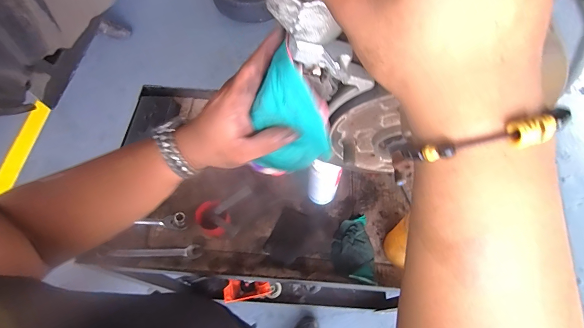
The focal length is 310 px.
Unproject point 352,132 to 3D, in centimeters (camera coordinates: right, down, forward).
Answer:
(5.6, -3.0, 29.3)

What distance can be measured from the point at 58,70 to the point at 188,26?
2066 mm

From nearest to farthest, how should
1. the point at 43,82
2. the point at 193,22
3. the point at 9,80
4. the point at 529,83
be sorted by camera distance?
the point at 529,83
the point at 9,80
the point at 43,82
the point at 193,22

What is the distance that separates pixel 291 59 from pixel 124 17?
2.44 m

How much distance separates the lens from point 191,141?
0.32 metres

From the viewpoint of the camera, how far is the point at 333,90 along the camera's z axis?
0.26 m

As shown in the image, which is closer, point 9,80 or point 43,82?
point 9,80

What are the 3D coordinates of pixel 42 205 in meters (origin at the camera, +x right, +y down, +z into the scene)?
(-0.263, 0.044, 0.328)

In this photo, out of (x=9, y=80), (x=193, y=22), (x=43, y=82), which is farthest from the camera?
(x=193, y=22)

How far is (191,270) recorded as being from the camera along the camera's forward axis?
2.023 feet

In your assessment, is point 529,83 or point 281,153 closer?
point 529,83

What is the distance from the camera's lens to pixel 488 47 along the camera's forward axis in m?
0.12

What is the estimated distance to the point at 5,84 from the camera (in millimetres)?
278

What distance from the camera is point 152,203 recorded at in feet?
1.18

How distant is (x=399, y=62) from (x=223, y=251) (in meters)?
0.60

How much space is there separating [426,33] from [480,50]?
21 millimetres

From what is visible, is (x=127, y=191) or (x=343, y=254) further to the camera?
(x=343, y=254)

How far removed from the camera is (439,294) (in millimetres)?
151

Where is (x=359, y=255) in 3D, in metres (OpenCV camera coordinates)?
(0.137, 0.185, 0.629)

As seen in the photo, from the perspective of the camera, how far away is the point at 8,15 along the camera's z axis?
29.4cm

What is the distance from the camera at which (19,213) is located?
330 millimetres

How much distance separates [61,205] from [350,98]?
0.31m

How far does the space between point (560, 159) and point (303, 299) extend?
62.84 inches
